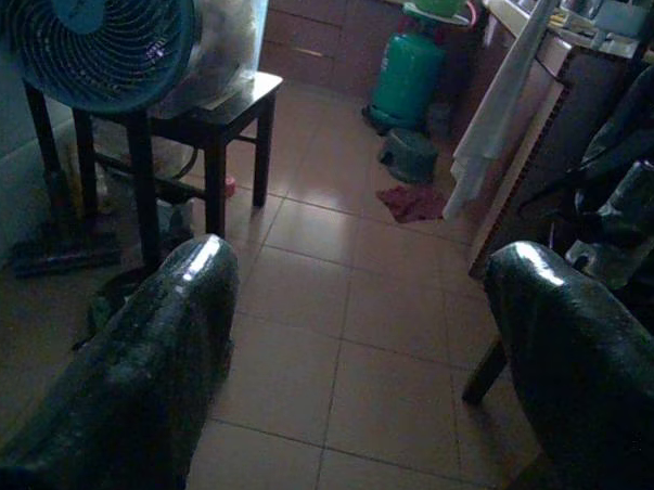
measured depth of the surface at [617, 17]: 87.9 centimeters
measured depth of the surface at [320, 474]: 76.4 centimeters
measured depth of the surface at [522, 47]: 102.4 centimeters
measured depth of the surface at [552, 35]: 100.4 centimeters
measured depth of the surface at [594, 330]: 6.6 centimeters
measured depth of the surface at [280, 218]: 125.4 centimeters
